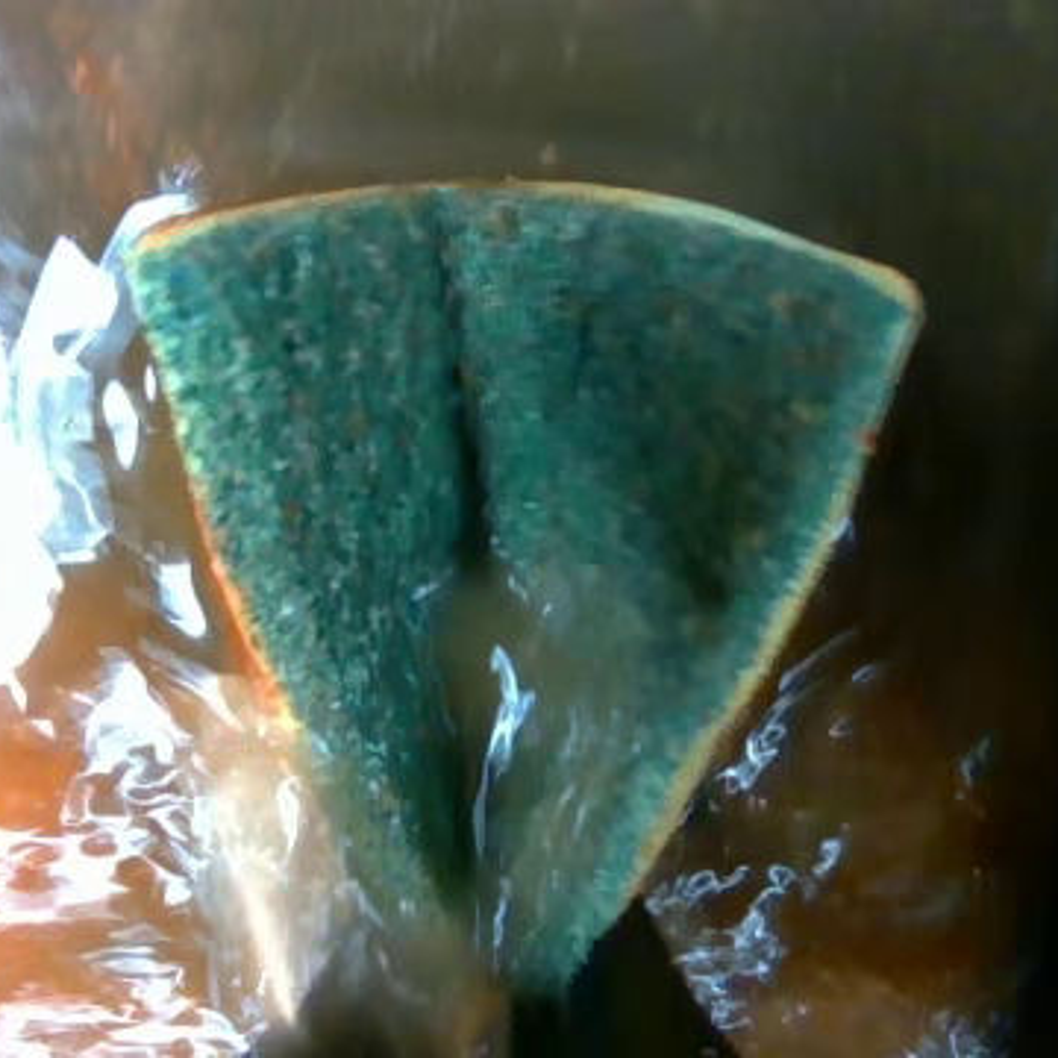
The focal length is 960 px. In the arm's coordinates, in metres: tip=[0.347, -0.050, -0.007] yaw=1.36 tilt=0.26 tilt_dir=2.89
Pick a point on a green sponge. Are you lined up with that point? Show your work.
Green sponge: pixel (501, 468)
Where the gripper would land: (495, 855)
Gap right in the picture ≈ 0.000 m
Gap up in the picture ≈ 0.041 m
Picture right, in the arm's axes = (cos(yaw), sin(yaw)) = (cos(1.36), sin(1.36)) = (0.209, 0.978)
Picture up, in the arm's axes = (-sin(yaw), cos(yaw)) = (-0.978, 0.209)
Move = gap right × picture right + gap up × picture up = 0.000 × (0.209, 0.978) + 0.041 × (-0.978, 0.209) = (-0.040, 0.009) m
Target = tip + move = (0.347, -0.050) + (-0.040, 0.009) = (0.307, -0.041) m
Distance to move = √((-0.040)² + 0.009²) = 0.041 m
Lined up (within 0.02 m)? 0.041 ≥ 0.02, so no
